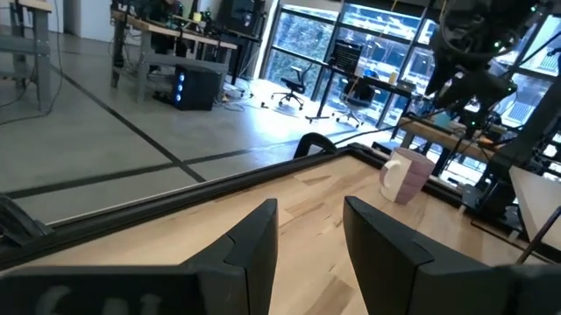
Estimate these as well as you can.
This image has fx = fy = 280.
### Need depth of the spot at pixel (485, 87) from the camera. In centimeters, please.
44.5

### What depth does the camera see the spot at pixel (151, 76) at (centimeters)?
336.5

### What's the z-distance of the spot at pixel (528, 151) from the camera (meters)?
0.582

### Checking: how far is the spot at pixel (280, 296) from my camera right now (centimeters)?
29.8

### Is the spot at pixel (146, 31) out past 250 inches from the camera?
No

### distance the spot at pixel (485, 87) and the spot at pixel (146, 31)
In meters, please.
2.874

